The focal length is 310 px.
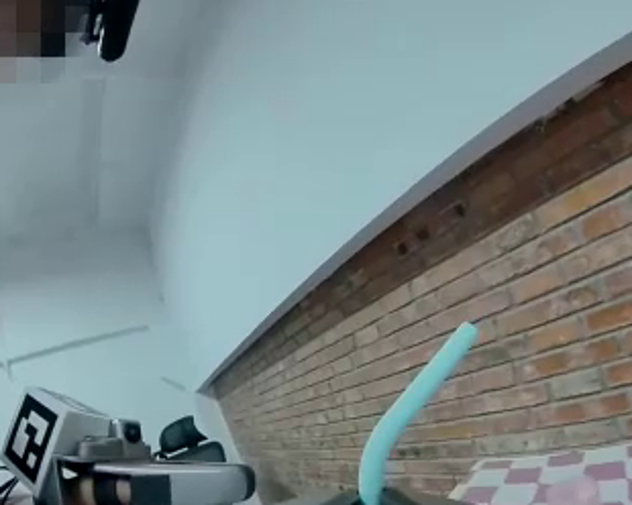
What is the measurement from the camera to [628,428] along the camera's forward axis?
344 mm

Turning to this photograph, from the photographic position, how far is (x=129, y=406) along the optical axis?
87.52 inches

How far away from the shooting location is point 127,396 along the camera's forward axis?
226.2 cm

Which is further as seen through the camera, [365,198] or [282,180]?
[282,180]

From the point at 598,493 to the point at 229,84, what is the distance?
1.716m

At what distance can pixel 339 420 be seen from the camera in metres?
1.095

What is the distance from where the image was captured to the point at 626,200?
15.92 inches

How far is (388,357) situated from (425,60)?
780 mm

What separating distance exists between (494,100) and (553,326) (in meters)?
0.455

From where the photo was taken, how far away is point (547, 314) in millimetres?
518

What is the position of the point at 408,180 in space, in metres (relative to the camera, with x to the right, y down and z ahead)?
(0.190, -0.158, 0.644)

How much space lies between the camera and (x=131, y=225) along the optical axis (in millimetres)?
3064

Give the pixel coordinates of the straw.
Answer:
(406, 400)

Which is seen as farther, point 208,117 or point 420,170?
point 208,117

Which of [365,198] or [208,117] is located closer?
[365,198]

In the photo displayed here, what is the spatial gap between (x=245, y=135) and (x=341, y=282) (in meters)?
0.691

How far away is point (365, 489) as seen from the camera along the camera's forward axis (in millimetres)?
82

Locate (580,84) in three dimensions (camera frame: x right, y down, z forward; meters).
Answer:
(0.432, -0.329, 0.416)
